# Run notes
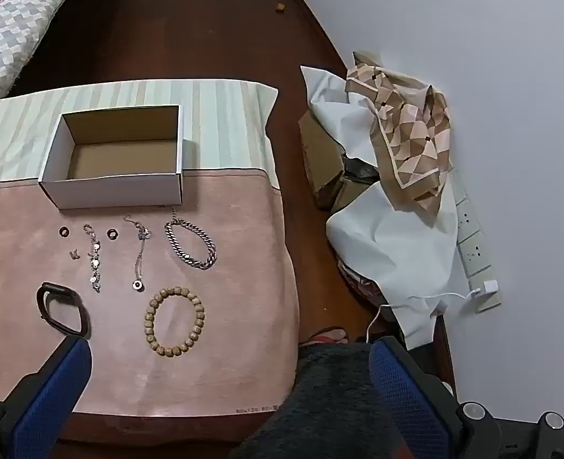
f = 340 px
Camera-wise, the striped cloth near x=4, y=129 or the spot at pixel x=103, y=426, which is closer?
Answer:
spot at pixel x=103, y=426
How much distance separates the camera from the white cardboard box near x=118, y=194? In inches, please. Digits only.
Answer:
15.2
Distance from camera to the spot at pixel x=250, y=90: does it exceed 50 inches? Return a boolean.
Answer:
false
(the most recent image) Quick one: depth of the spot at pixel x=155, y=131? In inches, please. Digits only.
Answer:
17.9
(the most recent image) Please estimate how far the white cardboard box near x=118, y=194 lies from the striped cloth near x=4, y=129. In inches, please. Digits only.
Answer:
12.4
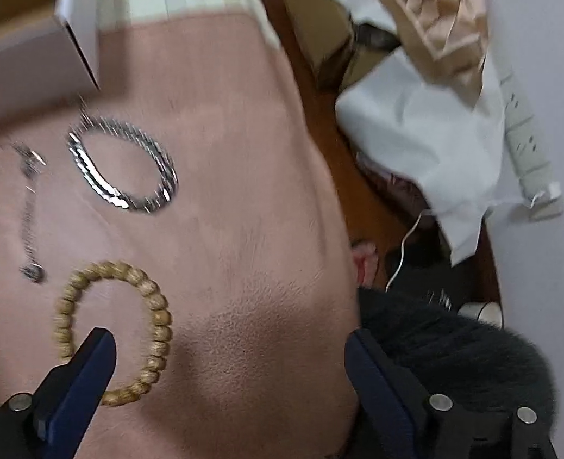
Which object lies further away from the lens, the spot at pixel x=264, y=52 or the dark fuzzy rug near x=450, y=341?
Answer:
spot at pixel x=264, y=52
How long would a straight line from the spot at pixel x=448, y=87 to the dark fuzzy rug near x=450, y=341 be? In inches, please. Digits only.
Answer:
21.6
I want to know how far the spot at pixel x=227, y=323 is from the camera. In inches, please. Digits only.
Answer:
7.1
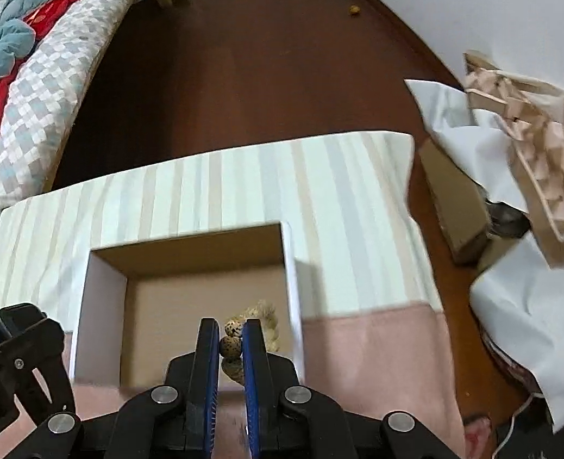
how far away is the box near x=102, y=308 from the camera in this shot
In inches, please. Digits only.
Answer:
10.6
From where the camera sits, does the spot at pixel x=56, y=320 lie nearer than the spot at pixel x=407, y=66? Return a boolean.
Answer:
true
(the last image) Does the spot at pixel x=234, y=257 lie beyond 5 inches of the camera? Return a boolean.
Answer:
true
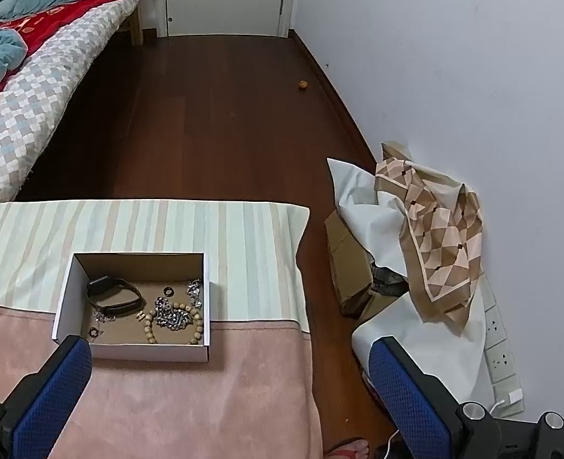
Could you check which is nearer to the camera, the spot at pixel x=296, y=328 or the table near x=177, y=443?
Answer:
table near x=177, y=443
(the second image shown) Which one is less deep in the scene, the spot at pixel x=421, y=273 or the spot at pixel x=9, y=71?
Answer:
spot at pixel x=9, y=71
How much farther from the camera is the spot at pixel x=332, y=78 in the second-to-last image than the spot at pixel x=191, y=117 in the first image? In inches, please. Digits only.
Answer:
24.6
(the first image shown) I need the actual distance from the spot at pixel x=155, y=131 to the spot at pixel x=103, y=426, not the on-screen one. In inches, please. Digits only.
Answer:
16.0
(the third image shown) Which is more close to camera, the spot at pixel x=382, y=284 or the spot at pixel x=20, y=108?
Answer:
spot at pixel x=382, y=284
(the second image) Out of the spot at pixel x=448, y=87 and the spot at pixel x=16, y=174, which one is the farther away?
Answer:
spot at pixel x=448, y=87
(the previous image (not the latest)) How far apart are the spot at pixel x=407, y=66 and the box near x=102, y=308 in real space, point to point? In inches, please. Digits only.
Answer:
51.0
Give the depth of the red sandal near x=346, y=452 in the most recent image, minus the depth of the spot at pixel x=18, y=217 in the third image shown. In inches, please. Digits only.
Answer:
11.3
